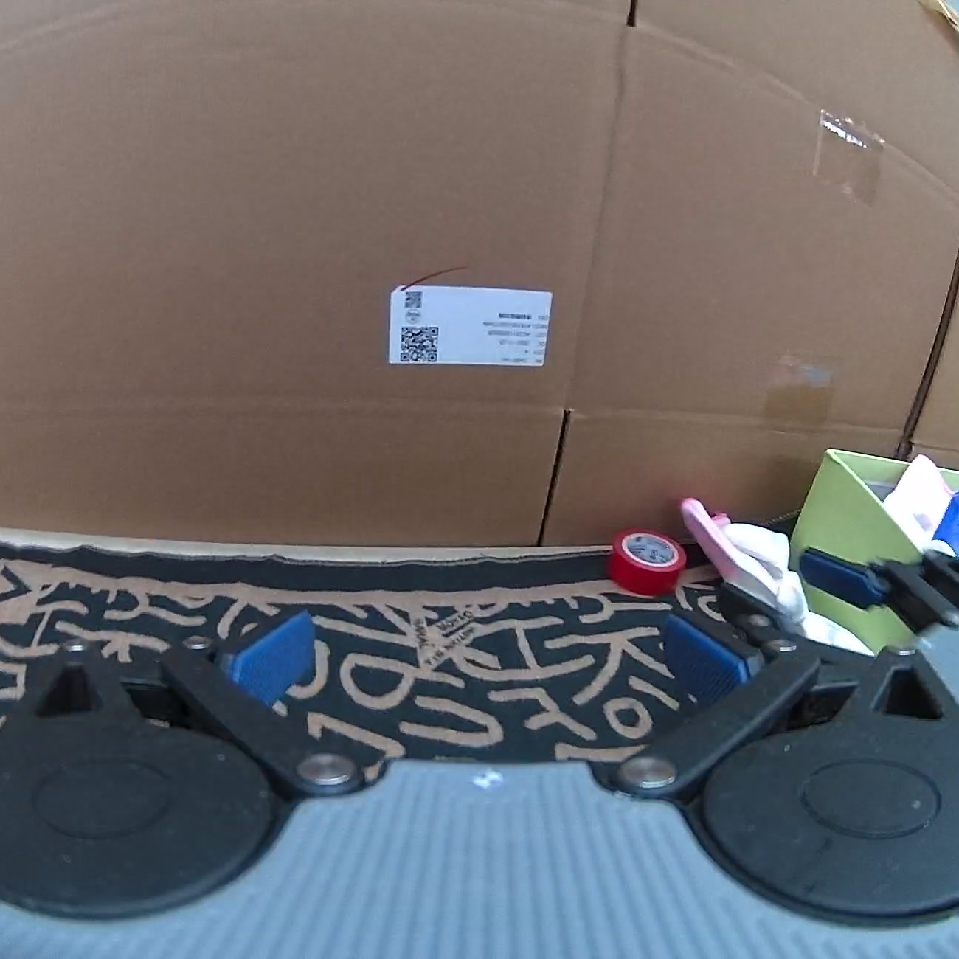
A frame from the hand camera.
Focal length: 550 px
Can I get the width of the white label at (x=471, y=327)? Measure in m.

0.042 m

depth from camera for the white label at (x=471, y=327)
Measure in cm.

27.3 cm

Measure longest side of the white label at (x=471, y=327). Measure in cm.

8.3 cm

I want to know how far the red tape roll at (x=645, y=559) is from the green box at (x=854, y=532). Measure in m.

0.132 m

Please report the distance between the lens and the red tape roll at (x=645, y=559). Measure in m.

0.325 m

